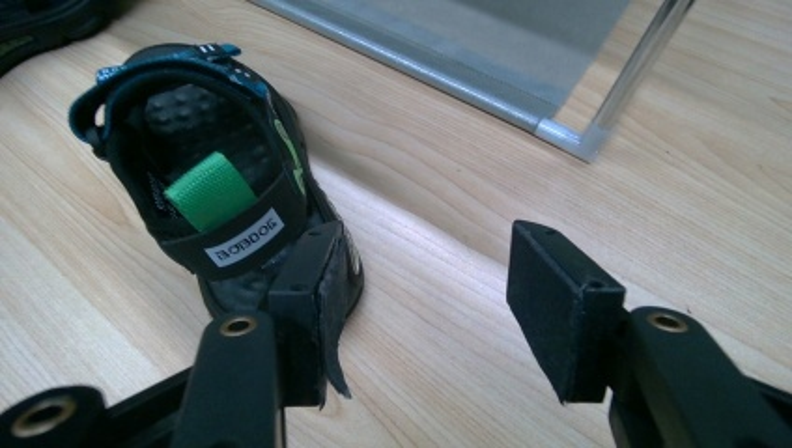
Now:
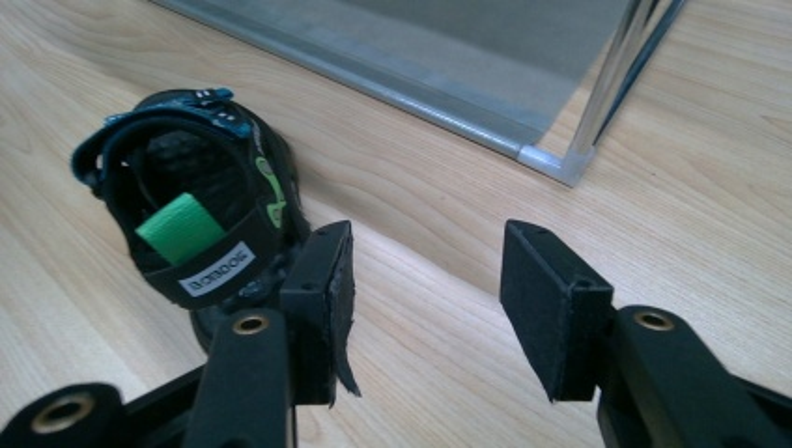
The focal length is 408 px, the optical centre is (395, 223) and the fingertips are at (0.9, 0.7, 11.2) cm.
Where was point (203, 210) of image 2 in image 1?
[235, 172]
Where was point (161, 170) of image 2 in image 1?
[159, 131]
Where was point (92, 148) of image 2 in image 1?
[93, 101]
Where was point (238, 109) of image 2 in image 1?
[245, 68]
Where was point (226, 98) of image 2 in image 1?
[232, 54]
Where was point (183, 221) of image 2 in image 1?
[215, 183]
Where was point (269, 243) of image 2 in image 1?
[299, 211]
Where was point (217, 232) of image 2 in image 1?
[249, 197]
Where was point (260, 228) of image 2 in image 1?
[290, 195]
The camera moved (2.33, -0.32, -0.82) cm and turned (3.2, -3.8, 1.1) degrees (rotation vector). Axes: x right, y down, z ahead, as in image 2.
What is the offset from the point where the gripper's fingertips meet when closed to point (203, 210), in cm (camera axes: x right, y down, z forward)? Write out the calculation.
In image 1: (235, 172)
Lens distortion: small
Corrected for the turn = (235, 172) rotated by (-3.2, 3.8, -1.1) degrees = (266, 199)
Disparity in x = 266 - 203 = 63 px
Pixels from centre = 266 - 395 = -129 px
Depth = (focal length * move right - pixels from centre * move ahead) / disparity = (408 * 2.33 - (-129) * (-0.82)) / 63 = (950.64 - 105.78) / 63 = 844.86 / 63 = 13.4 cm
Right of the camera = (x - centre x) * depth / focal length = (203 - 395) * 13.4 / 408 = -6.3 cm
Down from the camera = (y - centre y) * depth / focal length = (210 - 223) * 13.4 / 408 = -0.4 cm
From the fingertips = (right, down, depth) - fingertips = (-6.3, -0.4, 13.4) - (0.9, 0.7, 11.2) = (-7.2, -1.1, 2.2) cm
Would the fingertips close on that exact spot? no
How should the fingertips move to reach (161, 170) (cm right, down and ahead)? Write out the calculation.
In image 1: (159, 131)
Lens distortion: small
Corrected for the turn = (159, 131) rotated by (-3.2, 3.8, -1.1) degrees = (195, 162)
Disparity in x = 195 - 161 = 34 px
Pixels from centre = 195 - 395 = -200 px
Depth = (focal length * move right - pixels from centre * move ahead) / disparity = (408 * 2.33 - (-200) * (-0.82)) / 34 = (950.64 - 164) / 34 = 786.64 / 34 = 23.1 cm
Right of the camera: about -13.4 cm
Down from the camera: about -3.0 cm
From the fingertips = (right, down, depth) - fingertips = (-13.4, -3.0, 23.1) - (0.9, 0.7, 11.2) = (-14.3, -3.7, 11.9) cm
Would the fingertips close on that exact spot? no
